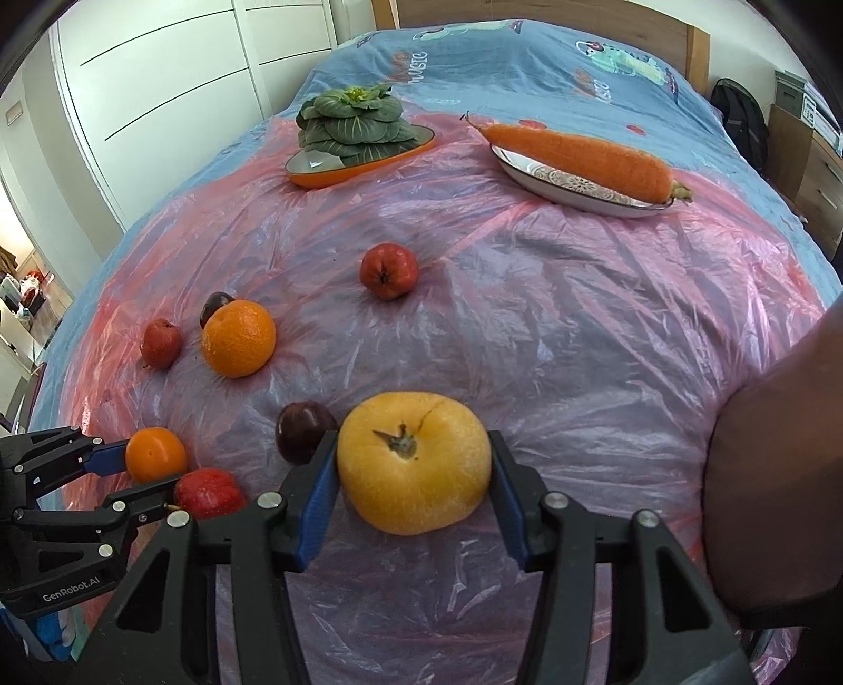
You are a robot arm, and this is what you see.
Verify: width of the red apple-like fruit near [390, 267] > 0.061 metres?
no
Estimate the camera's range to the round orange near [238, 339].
approx. 0.153 metres
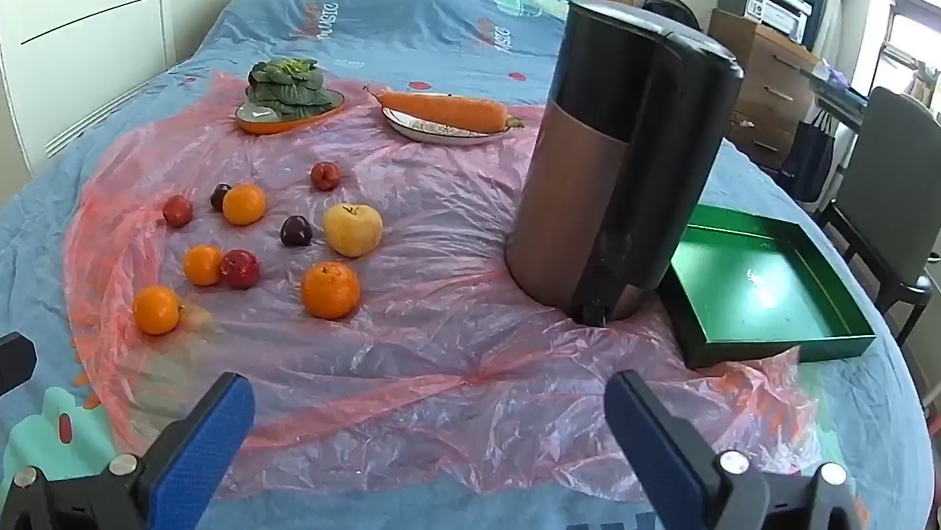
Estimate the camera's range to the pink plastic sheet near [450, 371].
approx. 0.273 metres
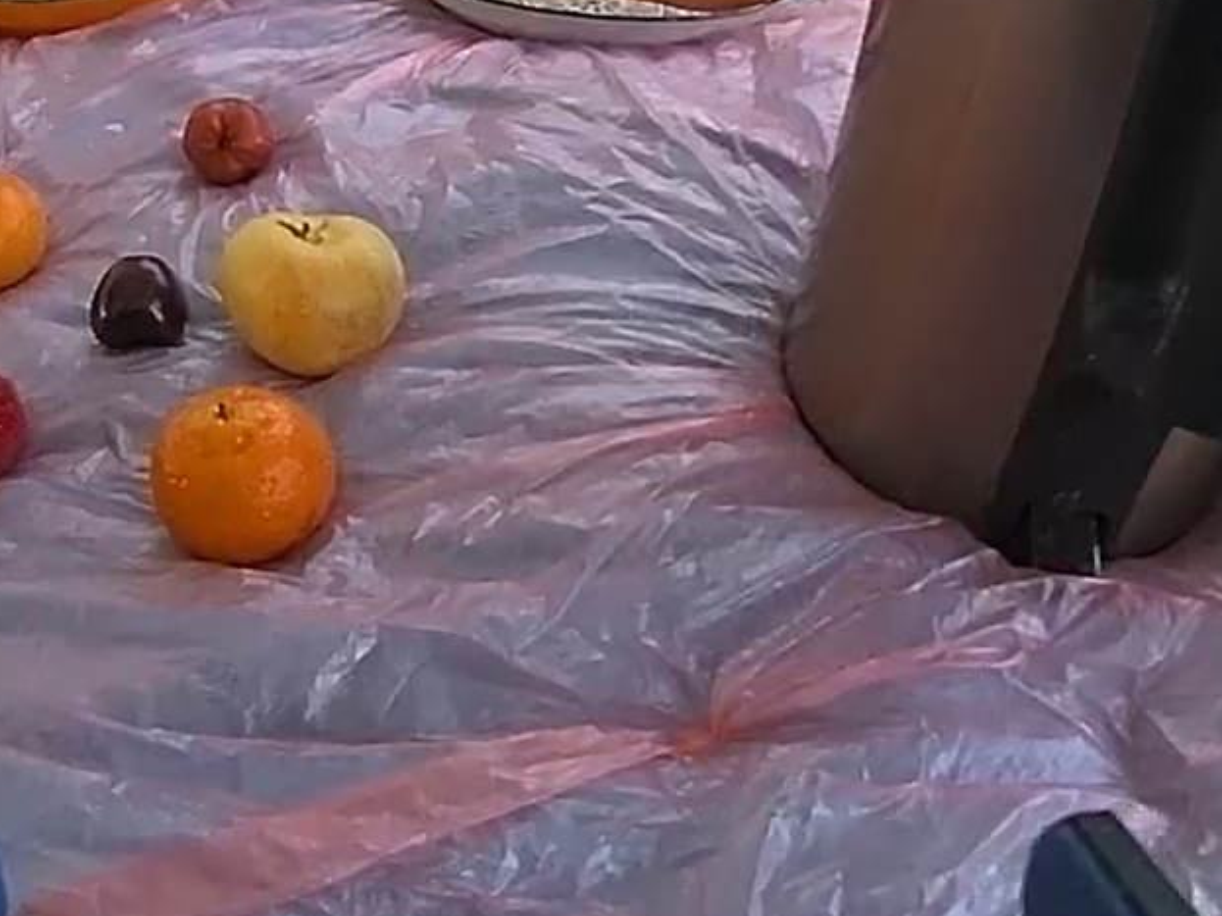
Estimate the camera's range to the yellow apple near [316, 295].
approx. 0.329 metres
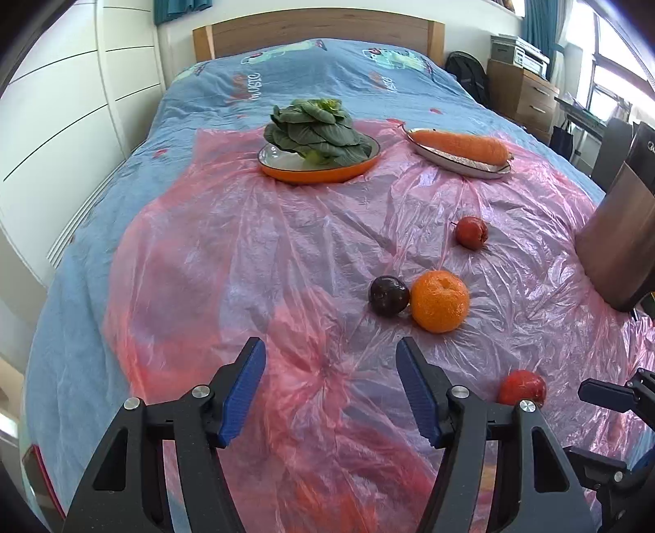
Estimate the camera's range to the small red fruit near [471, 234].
approx. 0.205 metres
